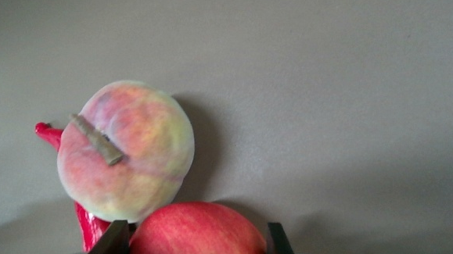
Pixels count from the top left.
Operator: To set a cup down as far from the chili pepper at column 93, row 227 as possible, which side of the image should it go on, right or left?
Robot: right
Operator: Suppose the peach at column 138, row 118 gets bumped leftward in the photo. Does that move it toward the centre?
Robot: no
